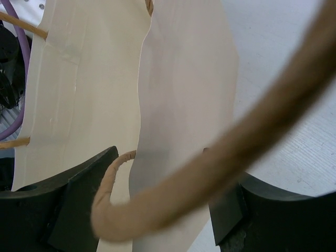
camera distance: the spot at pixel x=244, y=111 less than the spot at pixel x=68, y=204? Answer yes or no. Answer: No
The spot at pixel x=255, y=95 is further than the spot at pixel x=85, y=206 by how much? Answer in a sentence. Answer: From the camera, the spot at pixel x=255, y=95 is more distant than the spot at pixel x=85, y=206 by 268 mm.
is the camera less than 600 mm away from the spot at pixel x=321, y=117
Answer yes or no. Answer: Yes
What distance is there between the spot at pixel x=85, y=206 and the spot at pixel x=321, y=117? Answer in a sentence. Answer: The real-world distance between the spot at pixel x=85, y=206 and the spot at pixel x=321, y=117 is approximately 363 mm.
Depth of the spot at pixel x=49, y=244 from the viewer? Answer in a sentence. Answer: The spot at pixel x=49, y=244 appears at a camera distance of 70 mm.
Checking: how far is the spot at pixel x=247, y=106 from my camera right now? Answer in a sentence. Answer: In this image, the depth of the spot at pixel x=247, y=106 is roughly 368 mm.
